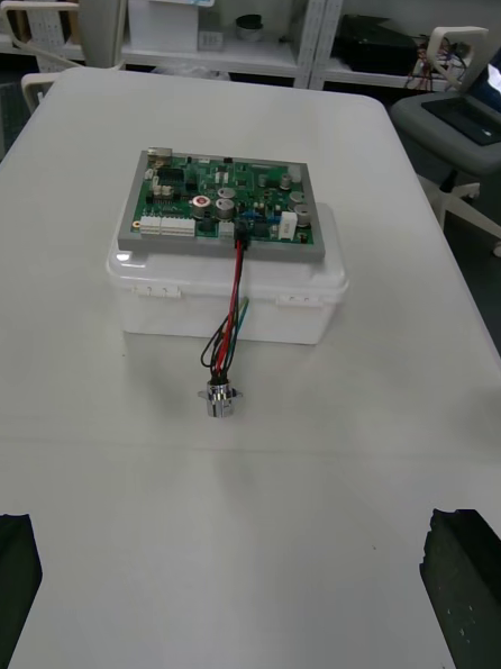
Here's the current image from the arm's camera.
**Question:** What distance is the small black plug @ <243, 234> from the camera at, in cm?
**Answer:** approximately 40.4 cm

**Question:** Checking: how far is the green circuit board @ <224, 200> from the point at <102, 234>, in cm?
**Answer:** approximately 26.8 cm

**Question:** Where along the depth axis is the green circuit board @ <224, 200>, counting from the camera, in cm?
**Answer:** approximately 42.6 cm

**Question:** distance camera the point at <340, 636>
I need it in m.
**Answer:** approximately 0.349 m

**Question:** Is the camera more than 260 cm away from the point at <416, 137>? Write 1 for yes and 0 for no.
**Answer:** 0

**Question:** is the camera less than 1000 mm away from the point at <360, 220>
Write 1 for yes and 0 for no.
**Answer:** 1

